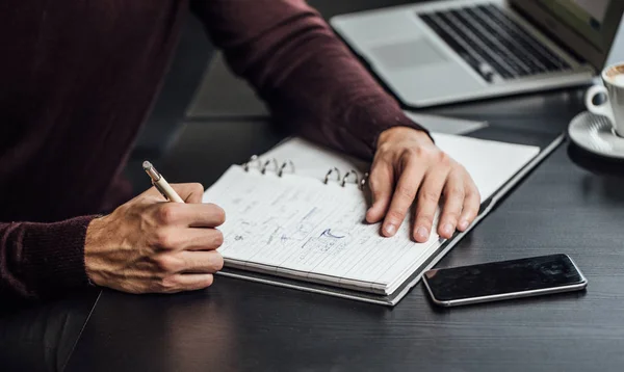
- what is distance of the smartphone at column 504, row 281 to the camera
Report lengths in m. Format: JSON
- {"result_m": 1.186}
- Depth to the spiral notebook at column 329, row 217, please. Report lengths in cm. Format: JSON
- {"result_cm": 129.1}
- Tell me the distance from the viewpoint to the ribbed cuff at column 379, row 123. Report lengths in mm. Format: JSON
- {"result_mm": 1448}
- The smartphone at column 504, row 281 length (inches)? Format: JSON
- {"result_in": 5.2}
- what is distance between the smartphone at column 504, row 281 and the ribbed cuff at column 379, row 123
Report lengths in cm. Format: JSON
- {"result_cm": 31.6}
